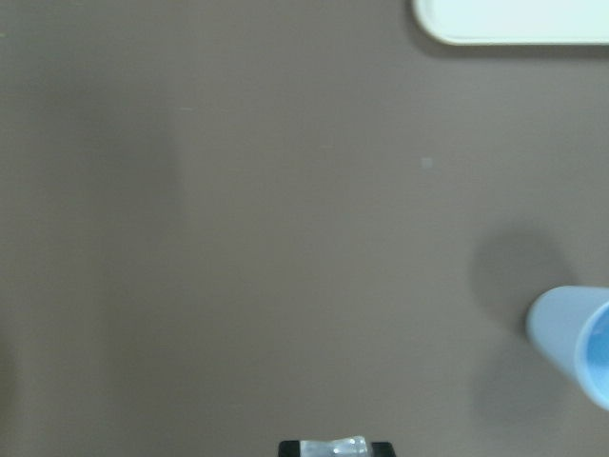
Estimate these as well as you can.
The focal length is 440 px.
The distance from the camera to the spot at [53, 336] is 35 cm.
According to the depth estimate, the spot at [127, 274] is 35 cm from the camera.
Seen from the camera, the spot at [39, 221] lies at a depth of 34 cm.
